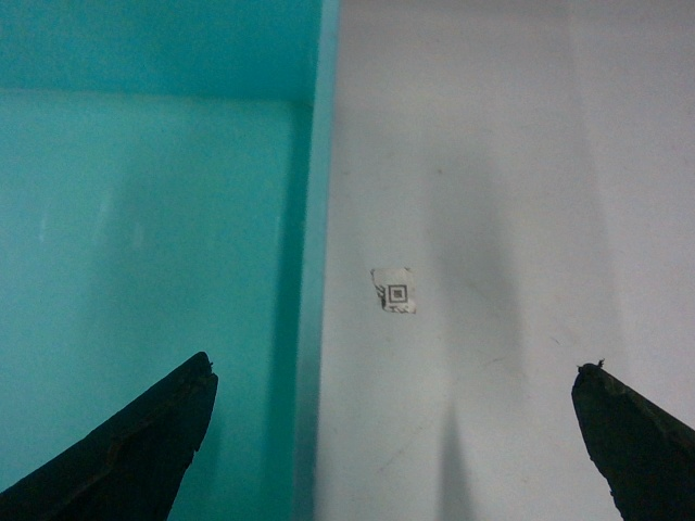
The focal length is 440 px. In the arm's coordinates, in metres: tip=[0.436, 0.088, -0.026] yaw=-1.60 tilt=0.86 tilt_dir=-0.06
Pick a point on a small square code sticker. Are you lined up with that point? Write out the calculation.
Small square code sticker: at (393, 291)
Going straight down, the gripper lands at: (373, 388)
Gap right in the picture ≈ 0.008 m
Gap up in the picture ≈ 0.039 m
Picture right, in the arm's axes = (cos(yaw), sin(yaw)) = (cos(-1.60), sin(-1.60)) = (-0.029, -1.000)
Picture up, in the arm's axes = (-sin(yaw), cos(yaw)) = (1.000, -0.029)
Move = gap right × picture right + gap up × picture up = 0.008 × (-0.029, -1.000) + 0.039 × (1.000, -0.029) = (0.039, -0.009) m
Target = tip + move = (0.436, 0.088) + (0.039, -0.009) = (0.475, 0.079) m
Length of the move = √(0.039² + (-0.009)²) = 0.040 m
Lined up (within 0.02 m)? 0.040 ≥ 0.02, so no
